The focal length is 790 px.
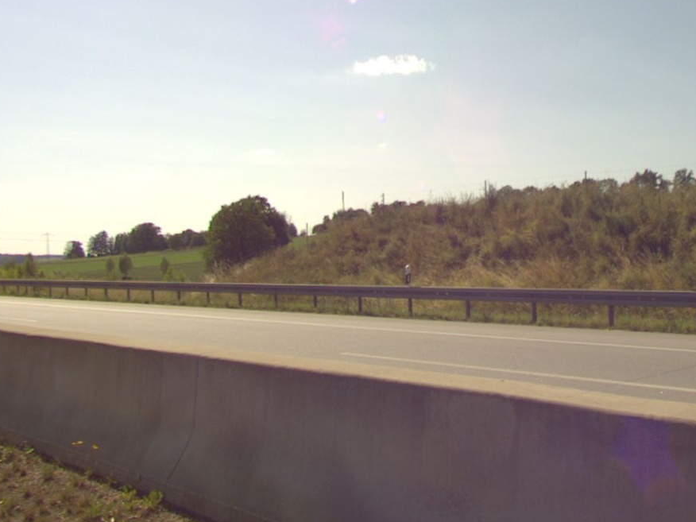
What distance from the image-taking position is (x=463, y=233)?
28.5 m

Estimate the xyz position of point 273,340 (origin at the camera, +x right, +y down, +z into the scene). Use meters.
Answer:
(-1.32, 1.41, 14.89)

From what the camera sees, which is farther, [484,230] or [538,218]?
[484,230]

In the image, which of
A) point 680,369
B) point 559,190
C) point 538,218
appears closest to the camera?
point 680,369

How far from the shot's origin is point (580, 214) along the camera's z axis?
78.6 feet

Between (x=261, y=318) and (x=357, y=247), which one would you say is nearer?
(x=261, y=318)

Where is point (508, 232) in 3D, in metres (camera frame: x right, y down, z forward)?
(5.53, -0.94, 26.63)

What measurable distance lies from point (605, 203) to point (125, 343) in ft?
53.1

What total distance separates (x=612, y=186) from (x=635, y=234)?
426 cm

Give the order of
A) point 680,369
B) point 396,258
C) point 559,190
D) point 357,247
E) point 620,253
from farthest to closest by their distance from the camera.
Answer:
point 357,247 → point 396,258 → point 559,190 → point 620,253 → point 680,369

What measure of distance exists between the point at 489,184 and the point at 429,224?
332cm

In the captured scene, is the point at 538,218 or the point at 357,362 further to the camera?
the point at 538,218

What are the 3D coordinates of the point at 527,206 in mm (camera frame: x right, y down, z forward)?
(6358, -1859, 27504)

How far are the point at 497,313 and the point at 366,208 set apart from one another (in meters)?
15.3

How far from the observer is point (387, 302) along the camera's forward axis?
2507 cm

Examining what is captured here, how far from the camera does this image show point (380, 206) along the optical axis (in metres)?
33.9

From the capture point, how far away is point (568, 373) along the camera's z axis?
9.26 meters

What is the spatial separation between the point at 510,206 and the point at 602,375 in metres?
19.7

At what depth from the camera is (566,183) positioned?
26162 millimetres

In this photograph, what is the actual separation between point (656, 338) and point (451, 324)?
5561 mm

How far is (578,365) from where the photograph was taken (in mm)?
9991

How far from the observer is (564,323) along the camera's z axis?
16805mm

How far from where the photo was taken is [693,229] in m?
21.5
